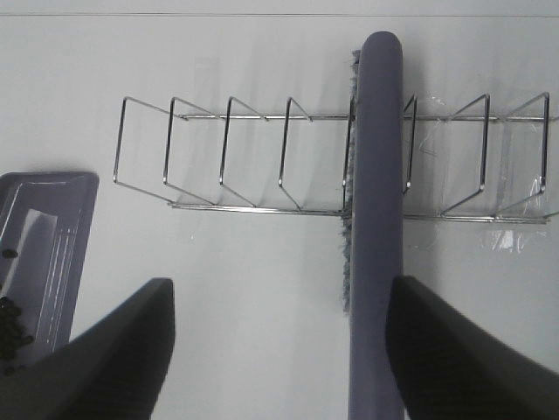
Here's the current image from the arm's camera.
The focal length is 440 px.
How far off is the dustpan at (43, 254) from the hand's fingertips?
0.357 metres
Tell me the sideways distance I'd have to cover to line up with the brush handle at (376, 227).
right by 0.061 metres
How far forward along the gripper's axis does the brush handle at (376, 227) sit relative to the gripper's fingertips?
0.136 metres
